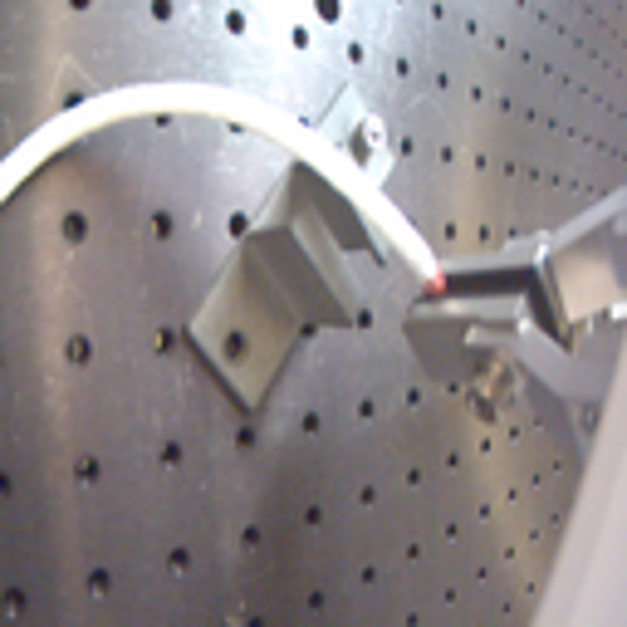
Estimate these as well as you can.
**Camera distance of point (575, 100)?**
28.1cm

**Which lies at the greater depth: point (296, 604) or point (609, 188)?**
point (609, 188)

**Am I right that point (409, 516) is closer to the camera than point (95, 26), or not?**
no

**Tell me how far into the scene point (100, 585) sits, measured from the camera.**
13.3cm

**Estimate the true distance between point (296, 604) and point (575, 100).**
26.7cm

